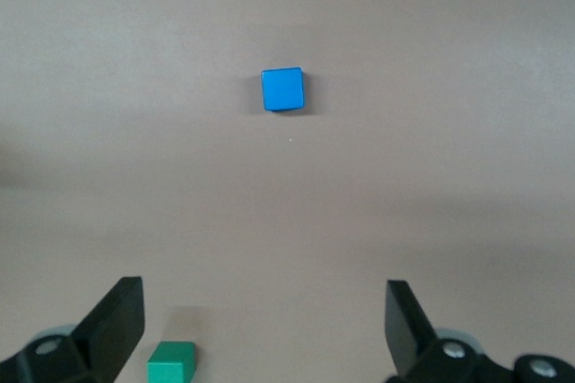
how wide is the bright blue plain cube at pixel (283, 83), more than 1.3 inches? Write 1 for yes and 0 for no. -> 1
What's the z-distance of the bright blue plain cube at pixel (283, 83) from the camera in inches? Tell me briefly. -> Around 20.0 inches.
